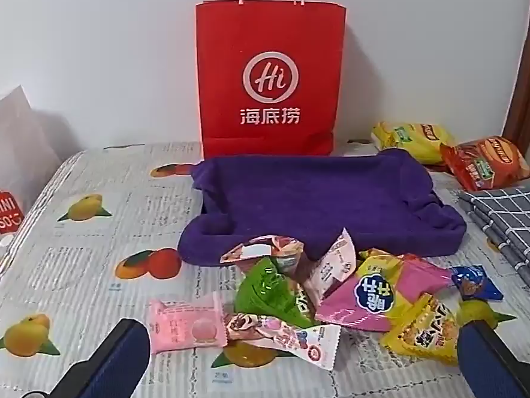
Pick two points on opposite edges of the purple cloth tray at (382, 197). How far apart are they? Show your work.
Real span ≈ 32.4 cm
Edges: (202, 211), (439, 201)
Span in pixels = √((439 − 202)² + (211 − 201)²) = 237 px
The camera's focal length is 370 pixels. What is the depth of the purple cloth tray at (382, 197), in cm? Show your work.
Distance = focal length × real span / span in pixels = 370 × 32.4 / 237 = 50.6 cm
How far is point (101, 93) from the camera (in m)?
0.606
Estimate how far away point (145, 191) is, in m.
0.537
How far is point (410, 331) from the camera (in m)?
0.310
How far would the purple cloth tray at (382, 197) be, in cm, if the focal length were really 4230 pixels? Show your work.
Distance = focal length × real span / span in pixels = 4230 × 32.4 / 237 = 578.3 cm
